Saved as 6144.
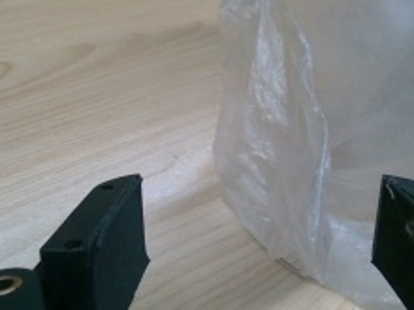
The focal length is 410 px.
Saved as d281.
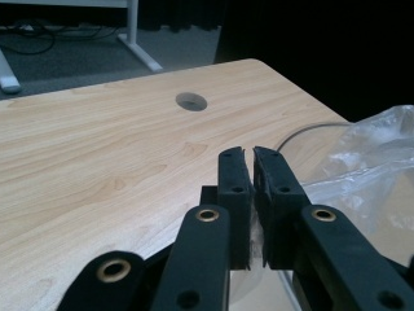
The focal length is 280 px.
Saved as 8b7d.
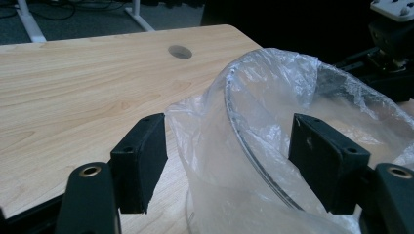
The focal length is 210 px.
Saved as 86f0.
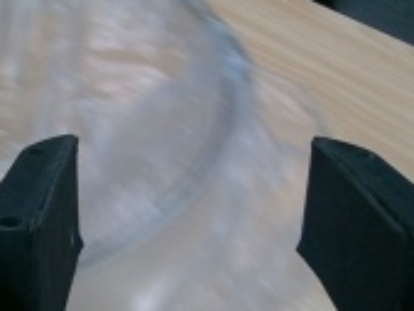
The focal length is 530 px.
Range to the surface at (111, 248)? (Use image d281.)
Roughly 24.7 cm from the viewpoint.
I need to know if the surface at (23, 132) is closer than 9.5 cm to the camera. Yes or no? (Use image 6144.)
No.
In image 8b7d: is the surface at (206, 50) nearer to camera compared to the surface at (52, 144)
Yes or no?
No.
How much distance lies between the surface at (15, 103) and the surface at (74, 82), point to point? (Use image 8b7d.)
Straight line: 7.2 cm.
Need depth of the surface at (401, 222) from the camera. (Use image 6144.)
8.9 cm or so.
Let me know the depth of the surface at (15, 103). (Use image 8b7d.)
It's roughly 25.1 cm from the lens.
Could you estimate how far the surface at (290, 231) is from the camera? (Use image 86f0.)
It's about 32.4 cm away.
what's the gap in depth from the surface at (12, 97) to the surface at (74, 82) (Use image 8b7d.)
Roughly 4.5 cm.
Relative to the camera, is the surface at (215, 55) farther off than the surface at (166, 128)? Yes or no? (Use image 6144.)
Yes.
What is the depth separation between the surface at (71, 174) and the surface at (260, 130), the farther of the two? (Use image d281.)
Roughly 13.5 cm farther from the camera.
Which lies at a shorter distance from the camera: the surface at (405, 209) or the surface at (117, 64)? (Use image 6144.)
The surface at (405, 209), it seems.
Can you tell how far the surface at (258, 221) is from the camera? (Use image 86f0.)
About 32.7 cm from the camera.
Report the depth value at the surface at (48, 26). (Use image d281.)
Looks like 183.1 cm.
